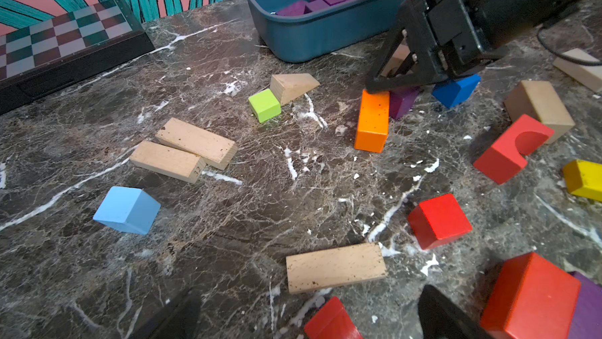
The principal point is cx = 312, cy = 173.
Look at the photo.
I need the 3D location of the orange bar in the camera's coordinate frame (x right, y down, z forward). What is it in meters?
(0.065, -0.044, 0.225)
